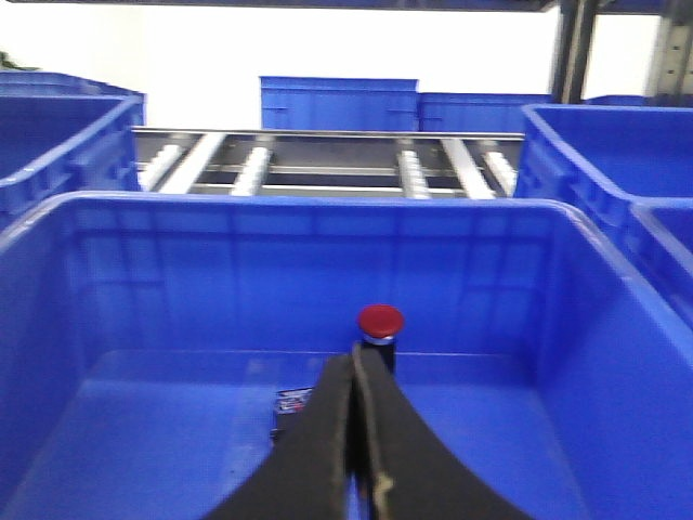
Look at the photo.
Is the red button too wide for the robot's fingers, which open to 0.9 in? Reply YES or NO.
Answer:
YES
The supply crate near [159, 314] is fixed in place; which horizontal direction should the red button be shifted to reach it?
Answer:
left
